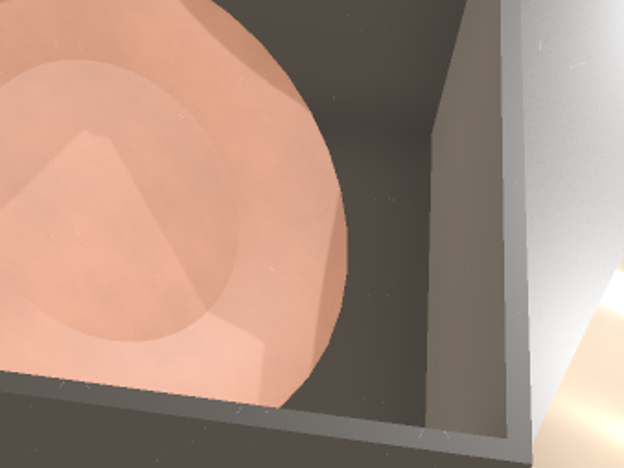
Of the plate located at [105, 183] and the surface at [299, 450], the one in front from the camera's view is the surface at [299, 450].
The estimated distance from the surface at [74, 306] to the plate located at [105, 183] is 6 centimeters.
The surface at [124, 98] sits 70 centimeters from the camera.
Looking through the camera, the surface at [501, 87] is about 63 centimeters away.
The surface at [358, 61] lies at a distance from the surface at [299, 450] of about 31 centimeters.
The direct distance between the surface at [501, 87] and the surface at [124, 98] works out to 17 centimeters.
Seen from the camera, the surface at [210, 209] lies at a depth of 71 centimeters.
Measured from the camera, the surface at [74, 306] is 65 centimeters away.
